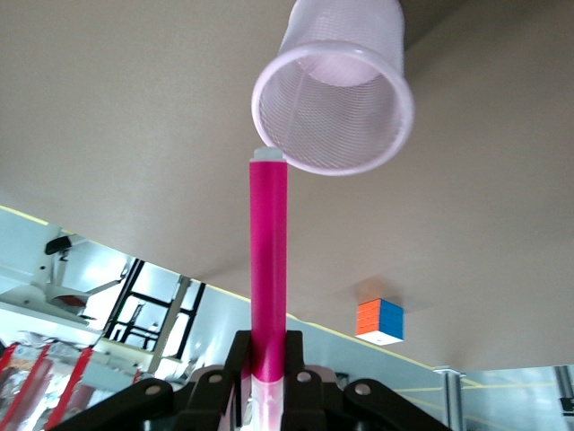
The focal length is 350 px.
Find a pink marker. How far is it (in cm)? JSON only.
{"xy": [267, 166], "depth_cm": 12.8}
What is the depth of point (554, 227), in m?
0.382
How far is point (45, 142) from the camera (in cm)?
40.4
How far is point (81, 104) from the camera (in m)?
0.343
